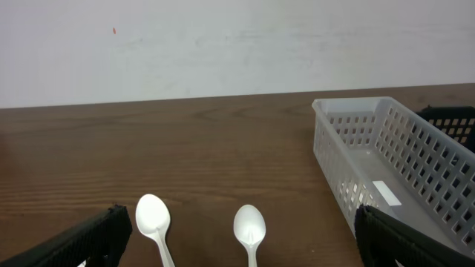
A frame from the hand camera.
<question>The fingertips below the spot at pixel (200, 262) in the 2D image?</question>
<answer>No.</answer>
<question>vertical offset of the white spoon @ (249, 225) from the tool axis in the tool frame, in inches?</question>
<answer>In the tool frame, the vertical correction needed to align with the white spoon @ (249, 225) is 6 inches down.</answer>
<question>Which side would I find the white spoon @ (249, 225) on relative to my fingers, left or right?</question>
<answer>It's right for the white spoon @ (249, 225).</answer>
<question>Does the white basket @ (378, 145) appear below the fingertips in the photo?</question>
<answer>No.</answer>
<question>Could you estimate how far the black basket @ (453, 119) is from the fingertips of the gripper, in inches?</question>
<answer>It's 16 inches.</answer>
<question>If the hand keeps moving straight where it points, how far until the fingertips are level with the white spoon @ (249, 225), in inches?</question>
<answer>About 5 inches, forward only.</answer>
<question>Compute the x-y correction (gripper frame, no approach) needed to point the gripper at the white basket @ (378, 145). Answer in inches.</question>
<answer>The gripper should go 9 inches to the right and 5 inches down.</answer>
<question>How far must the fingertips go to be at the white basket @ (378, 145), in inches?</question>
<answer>Looks like 15 inches.</answer>
